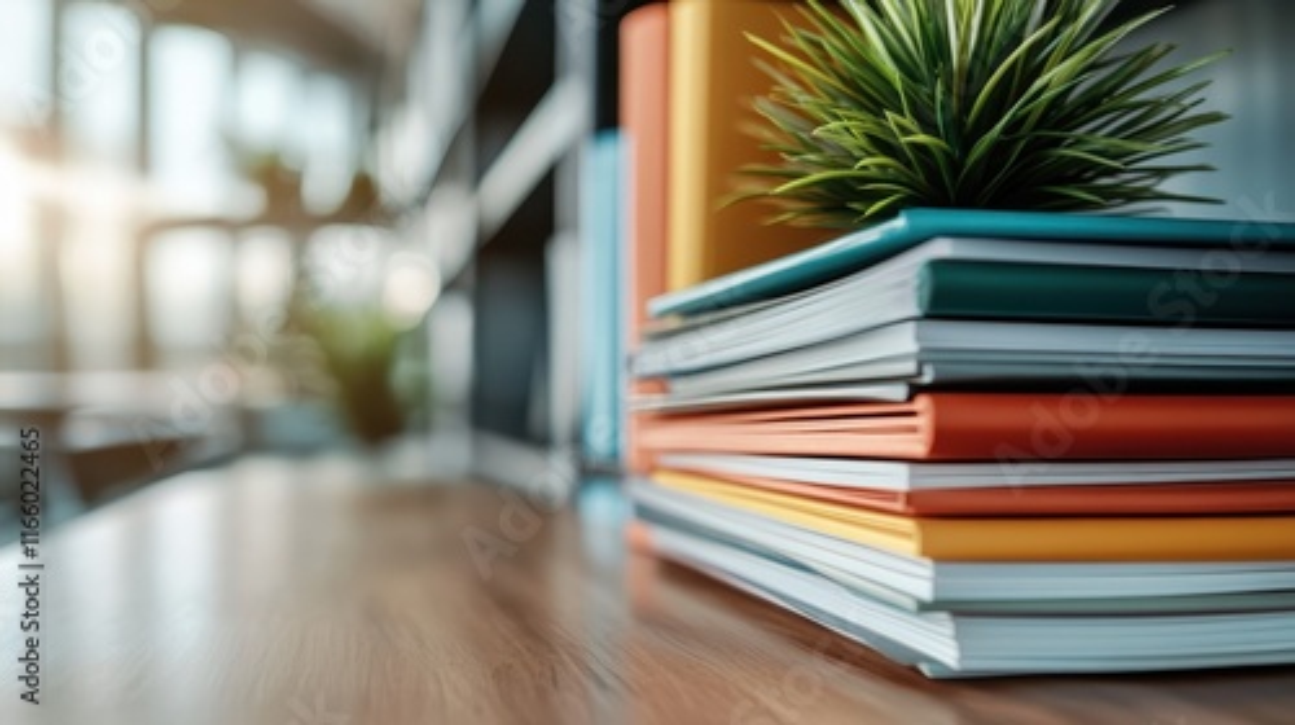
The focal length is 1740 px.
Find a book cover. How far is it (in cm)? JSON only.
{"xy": [602, 301], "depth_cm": 118.5}
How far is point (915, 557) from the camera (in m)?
0.672
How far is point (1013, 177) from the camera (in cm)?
72.3
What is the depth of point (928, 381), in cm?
66.8
